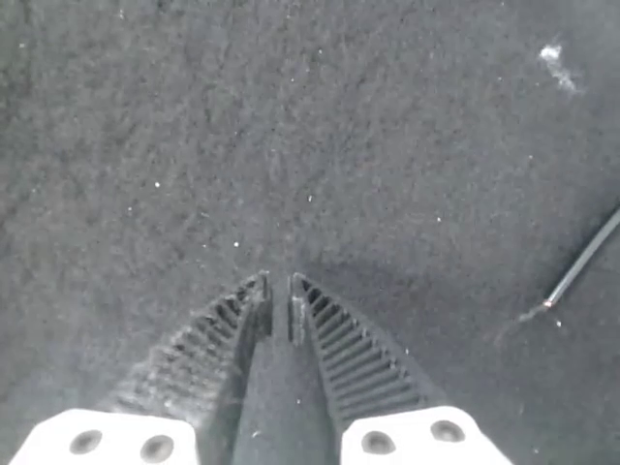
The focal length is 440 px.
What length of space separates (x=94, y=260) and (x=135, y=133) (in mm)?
43

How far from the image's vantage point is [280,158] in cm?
14.0

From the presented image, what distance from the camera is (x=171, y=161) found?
143 millimetres

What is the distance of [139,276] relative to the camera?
0.141 meters

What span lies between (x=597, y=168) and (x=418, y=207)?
0.181ft

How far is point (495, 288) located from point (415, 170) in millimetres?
44

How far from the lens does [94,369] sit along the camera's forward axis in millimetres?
140

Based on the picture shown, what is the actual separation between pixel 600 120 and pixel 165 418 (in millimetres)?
145

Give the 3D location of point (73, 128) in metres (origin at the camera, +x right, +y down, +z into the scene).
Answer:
(-0.076, -0.032, 0.146)

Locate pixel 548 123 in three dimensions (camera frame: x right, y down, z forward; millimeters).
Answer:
(75, -32, 136)

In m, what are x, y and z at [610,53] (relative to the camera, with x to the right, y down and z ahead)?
(0.094, -0.053, 0.135)

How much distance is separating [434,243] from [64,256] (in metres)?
0.118

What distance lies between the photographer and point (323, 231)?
0.139 metres

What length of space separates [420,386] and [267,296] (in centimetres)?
4.8

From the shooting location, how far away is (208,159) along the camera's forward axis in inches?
5.58

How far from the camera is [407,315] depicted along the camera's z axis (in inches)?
5.36

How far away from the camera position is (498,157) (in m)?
0.137

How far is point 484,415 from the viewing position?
134mm
